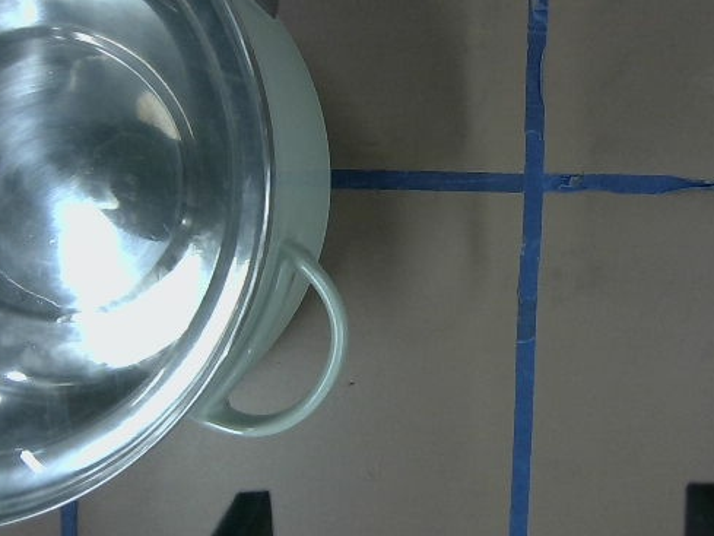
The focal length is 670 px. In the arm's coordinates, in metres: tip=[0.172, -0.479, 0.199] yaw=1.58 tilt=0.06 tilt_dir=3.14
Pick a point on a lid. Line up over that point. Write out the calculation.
Lid: pixel (114, 165)
Spot straight below the gripper: (447, 354)
Offset right in the picture ≈ -0.151 m
Offset up in the picture ≈ 0.096 m
Picture right, in the arm's axes = (cos(yaw), sin(yaw)) = (cos(1.58), sin(1.58)) = (-0.009, 1.000)
Picture up, in the arm's axes = (-sin(yaw), cos(yaw)) = (-1.000, -0.009)
Move = offset right × picture right + offset up × picture up = -0.151 × (-0.009, 1.000) + 0.096 × (-1.000, -0.009) = (-0.095, -0.152) m
Target = tip + move = (0.172, -0.479) + (-0.095, -0.152) = (0.077, -0.631) m
Distance to move = √((-0.095)² + (-0.152)²) = 0.179 m
Lined up already (within 0.02 m)? 0.179 ≥ 0.02, so no
